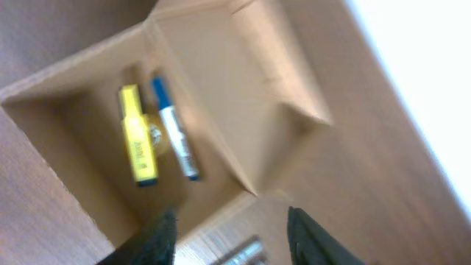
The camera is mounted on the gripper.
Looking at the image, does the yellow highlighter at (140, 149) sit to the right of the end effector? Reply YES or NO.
NO

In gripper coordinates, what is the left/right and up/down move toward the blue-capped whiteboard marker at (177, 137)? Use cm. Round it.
Shift 8 cm left and 7 cm down.

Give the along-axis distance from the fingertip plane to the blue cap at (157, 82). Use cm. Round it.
Looks like 24 cm.

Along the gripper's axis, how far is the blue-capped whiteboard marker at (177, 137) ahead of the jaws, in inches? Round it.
Approximately 9 in.

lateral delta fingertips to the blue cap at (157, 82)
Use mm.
Should be 101 mm left.

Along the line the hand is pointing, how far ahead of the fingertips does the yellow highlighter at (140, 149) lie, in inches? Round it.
Still 7 in.

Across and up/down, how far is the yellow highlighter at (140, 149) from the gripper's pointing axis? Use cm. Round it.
Move the gripper 11 cm left and 6 cm down.

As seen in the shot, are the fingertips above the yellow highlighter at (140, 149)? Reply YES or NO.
NO.

